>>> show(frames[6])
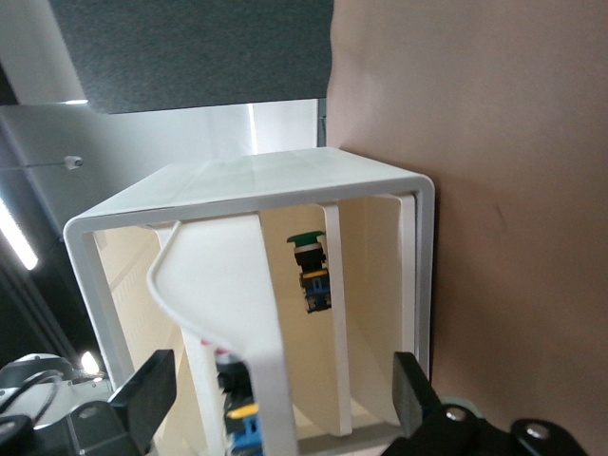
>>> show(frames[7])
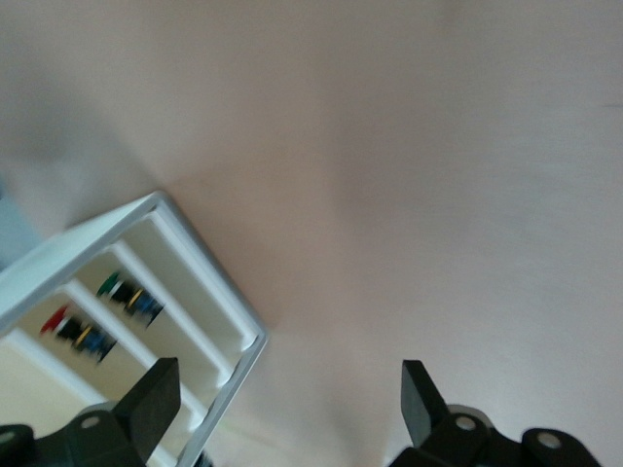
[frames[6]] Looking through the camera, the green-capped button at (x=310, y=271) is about 36.1 centimeters away.
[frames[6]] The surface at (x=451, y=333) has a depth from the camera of 31.9 centimeters.
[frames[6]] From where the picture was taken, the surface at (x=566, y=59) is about 17.4 centimeters away.
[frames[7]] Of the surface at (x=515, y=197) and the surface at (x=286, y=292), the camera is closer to the surface at (x=515, y=197).
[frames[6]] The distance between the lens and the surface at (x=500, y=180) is 23.3 centimeters.
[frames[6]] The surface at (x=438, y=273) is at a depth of 33.1 centimeters.
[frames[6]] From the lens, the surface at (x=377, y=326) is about 45.4 centimeters away.
